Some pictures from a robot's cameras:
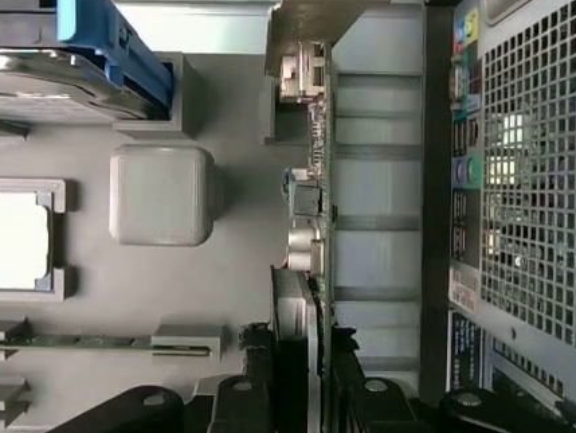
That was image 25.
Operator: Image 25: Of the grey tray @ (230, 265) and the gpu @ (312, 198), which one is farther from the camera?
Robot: The grey tray
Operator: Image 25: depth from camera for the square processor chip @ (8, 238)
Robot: 27 cm
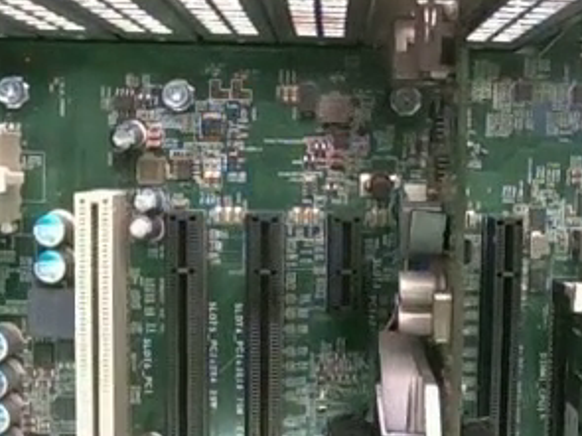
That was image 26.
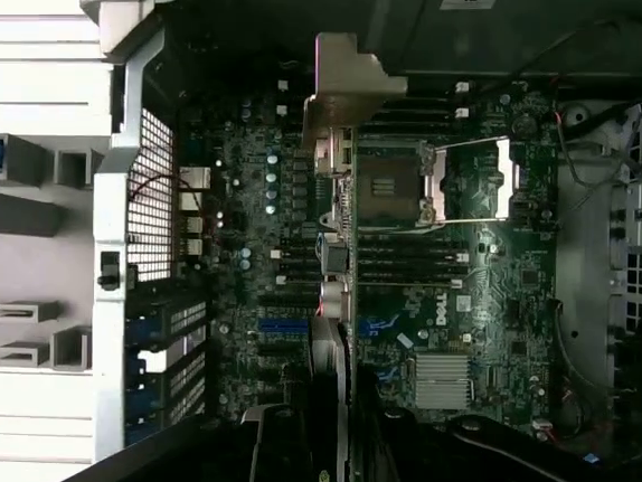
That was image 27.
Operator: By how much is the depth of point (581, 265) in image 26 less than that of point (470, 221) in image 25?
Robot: 6 cm
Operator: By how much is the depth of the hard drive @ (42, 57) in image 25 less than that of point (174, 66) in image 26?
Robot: 6 cm
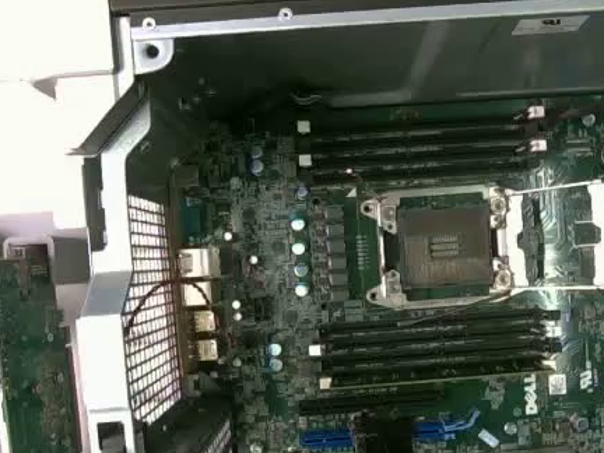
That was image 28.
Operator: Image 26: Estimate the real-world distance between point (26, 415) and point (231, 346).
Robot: 6 cm
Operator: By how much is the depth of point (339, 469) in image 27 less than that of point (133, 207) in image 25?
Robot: 2 cm
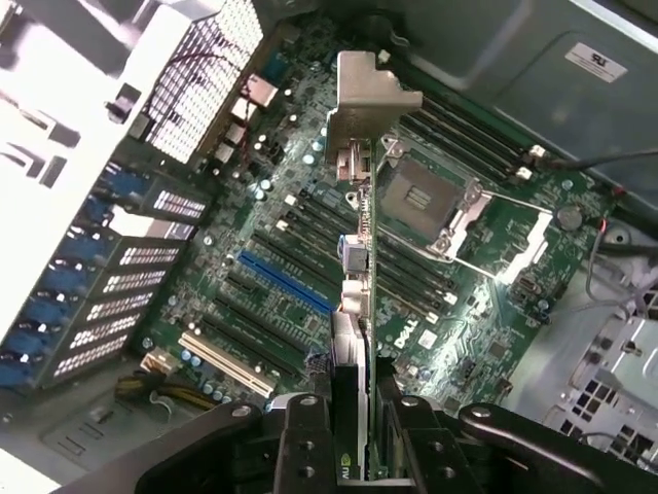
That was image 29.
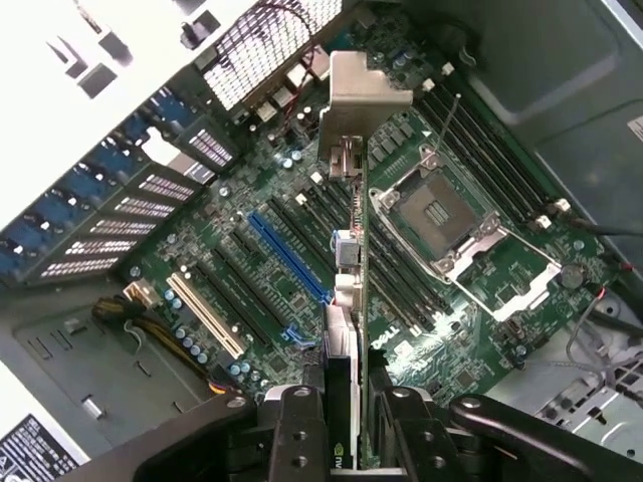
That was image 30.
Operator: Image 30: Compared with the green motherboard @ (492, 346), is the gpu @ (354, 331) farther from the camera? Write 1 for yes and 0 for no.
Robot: 0
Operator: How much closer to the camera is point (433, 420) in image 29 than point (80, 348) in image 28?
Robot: 11 cm
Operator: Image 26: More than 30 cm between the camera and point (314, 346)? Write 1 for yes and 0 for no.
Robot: 0
